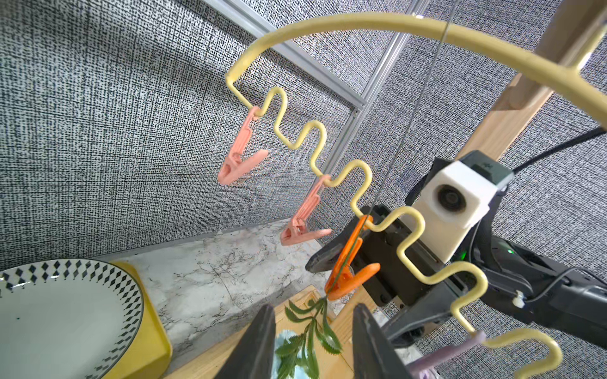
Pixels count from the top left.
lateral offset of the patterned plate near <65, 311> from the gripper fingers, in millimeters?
Estimate: 356 millimeters left.
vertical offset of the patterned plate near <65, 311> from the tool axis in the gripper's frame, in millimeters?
The gripper should go 194 millimeters down.
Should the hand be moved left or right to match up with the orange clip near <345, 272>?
My answer: right.
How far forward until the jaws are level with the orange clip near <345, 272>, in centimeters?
6.2 centimeters forward.
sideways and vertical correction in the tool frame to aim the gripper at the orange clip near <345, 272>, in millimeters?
Shift 28 millimeters right and 41 millimeters down.
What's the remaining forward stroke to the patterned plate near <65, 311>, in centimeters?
14.0 centimeters from the fingertips.
